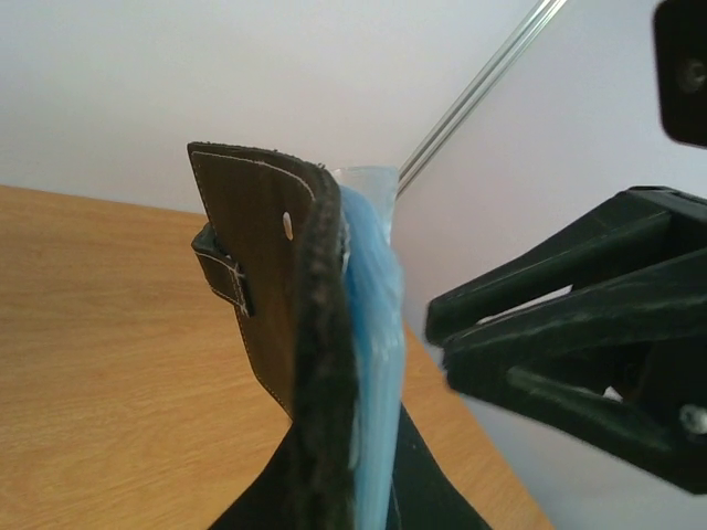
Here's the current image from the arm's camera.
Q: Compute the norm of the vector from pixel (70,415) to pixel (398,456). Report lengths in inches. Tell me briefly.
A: My estimate is 16.1 inches.
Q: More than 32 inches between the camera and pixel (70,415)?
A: nope
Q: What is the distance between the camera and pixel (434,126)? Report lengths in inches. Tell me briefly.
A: 34.5 inches from the camera.
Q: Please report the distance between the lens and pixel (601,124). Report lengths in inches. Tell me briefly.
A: Roughly 28.2 inches.
